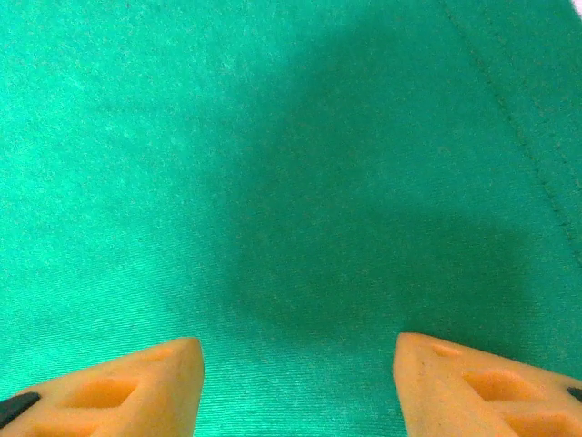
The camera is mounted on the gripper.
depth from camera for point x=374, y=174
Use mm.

around 94 millimeters

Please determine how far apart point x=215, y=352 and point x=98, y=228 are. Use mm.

around 60 millimeters

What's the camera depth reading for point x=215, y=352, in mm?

around 112 millimeters

